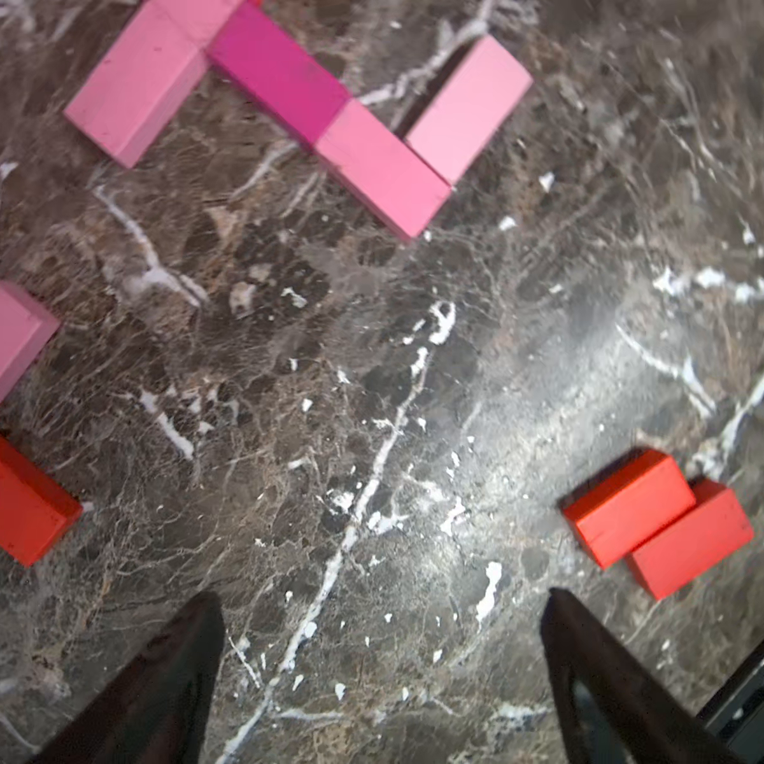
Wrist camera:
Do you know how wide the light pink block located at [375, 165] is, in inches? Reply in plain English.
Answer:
The estimated width of the light pink block located at [375, 165] is 1.2 inches.
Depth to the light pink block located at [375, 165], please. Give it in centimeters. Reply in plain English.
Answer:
The light pink block located at [375, 165] sits 19.8 centimeters from the camera.
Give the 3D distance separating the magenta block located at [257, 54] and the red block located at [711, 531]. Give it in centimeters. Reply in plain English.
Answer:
Going straight from the magenta block located at [257, 54] to the red block located at [711, 531] covers 30.9 centimeters.
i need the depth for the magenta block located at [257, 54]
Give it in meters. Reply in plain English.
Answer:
The z-distance from the camera to the magenta block located at [257, 54] is 0.191 meters.
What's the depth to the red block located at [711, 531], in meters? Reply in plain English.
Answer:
The z-distance from the camera to the red block located at [711, 531] is 0.219 meters.
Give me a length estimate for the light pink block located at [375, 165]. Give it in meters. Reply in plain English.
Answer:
Lengthwise, the light pink block located at [375, 165] comes in at around 0.060 meters.
